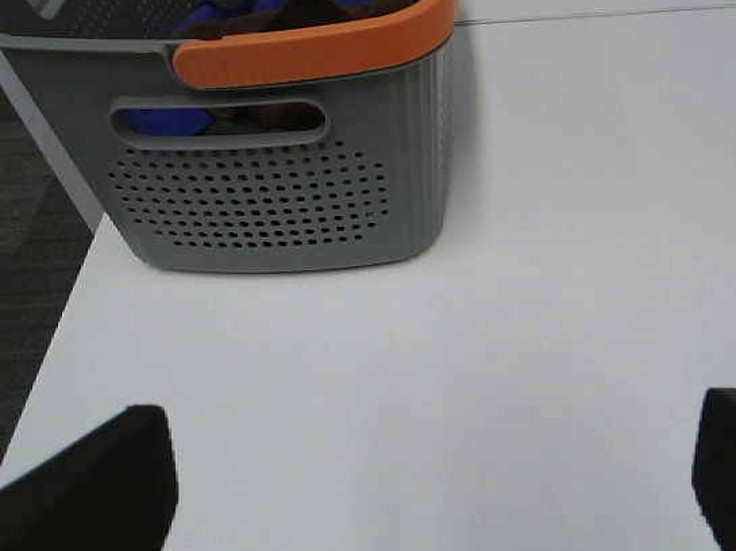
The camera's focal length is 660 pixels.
Do we move right or left to line up with the grey basket seen at 272,210? -> Left
Estimate how much forward motion is left before the fingertips draw even with the grey basket seen at 272,210. -> 313 mm
